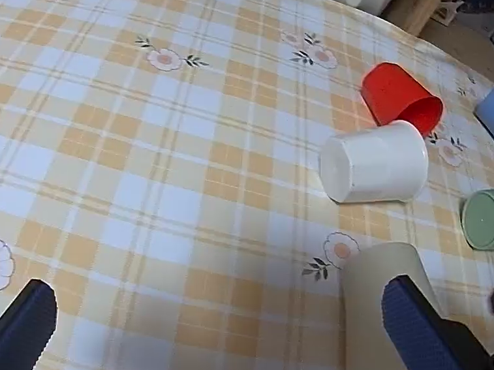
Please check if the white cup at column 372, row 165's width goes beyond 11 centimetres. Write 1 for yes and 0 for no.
0
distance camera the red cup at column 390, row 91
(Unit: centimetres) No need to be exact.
33 centimetres
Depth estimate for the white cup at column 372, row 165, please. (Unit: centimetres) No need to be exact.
26 centimetres
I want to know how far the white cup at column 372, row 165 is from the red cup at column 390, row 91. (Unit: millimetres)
106 millimetres
